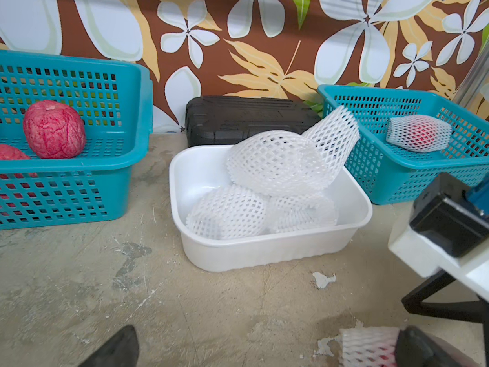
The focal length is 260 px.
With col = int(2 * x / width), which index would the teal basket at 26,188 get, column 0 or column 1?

column 0

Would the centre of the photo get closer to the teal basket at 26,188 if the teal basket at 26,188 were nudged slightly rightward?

yes

